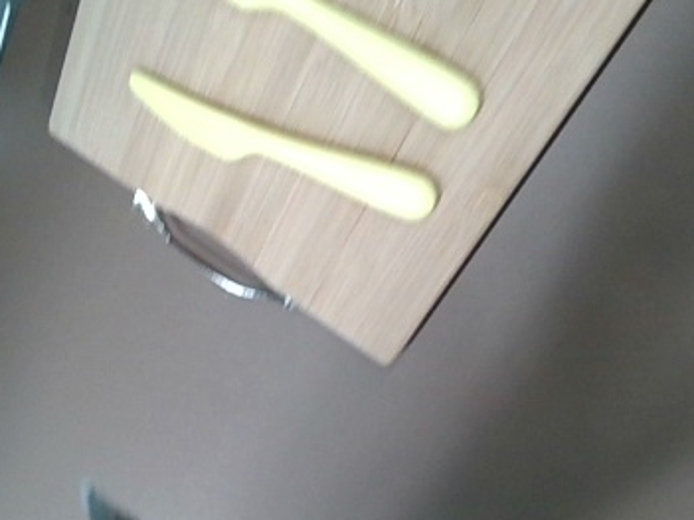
Point (546, 54) — depth? Give it in centimetres. A rough figure will do.
34

Please report the distance between the lens and point (532, 341). Give it in centimetres. A rough figure will do.
39

How far away from the viewer does point (582, 412) sit? Give it in centimetres. A rough figure will do.
39

Point (109, 497) is how far from the camera? Give it in centimetres. A rough figure will do.
54

Tell me how far into the scene point (661, 380) sits, measured from the camera. Give it in centimetres. A rough figure will do.
37

please estimate depth for point (631, 64)
Give it in centimetres. A rough figure will do.
34

Estimate how far from the lens point (232, 137) is. Give it in centimetres. A rough figure will do.
40

